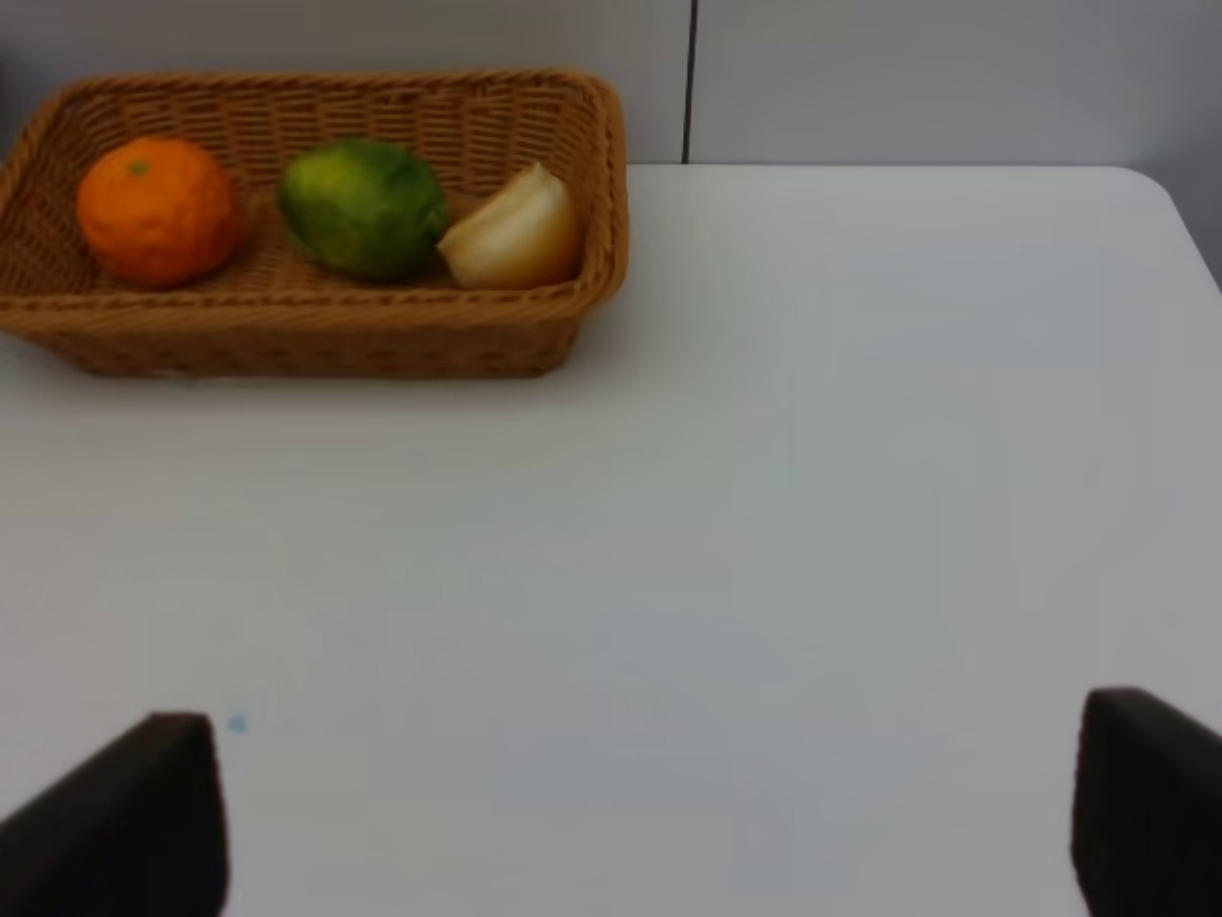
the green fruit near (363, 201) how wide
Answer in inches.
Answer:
3.0
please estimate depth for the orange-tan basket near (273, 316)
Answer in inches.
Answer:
19.0
